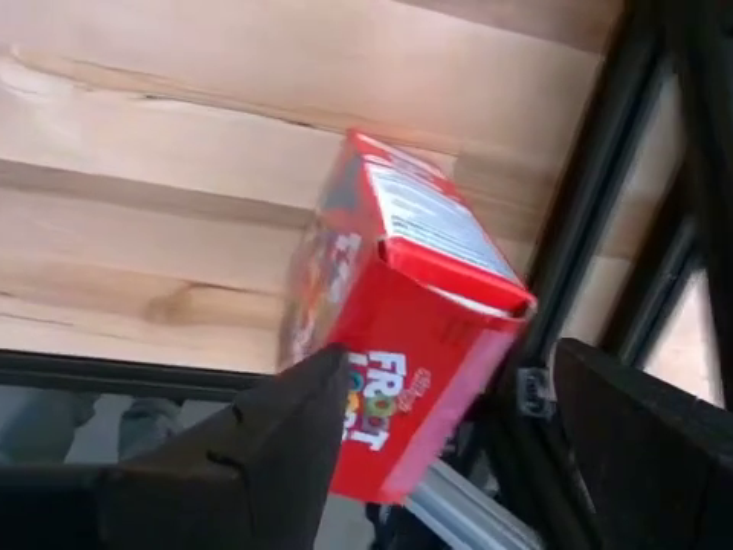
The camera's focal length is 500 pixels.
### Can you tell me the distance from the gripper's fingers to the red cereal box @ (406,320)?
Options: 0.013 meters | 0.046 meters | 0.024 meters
0.013 meters

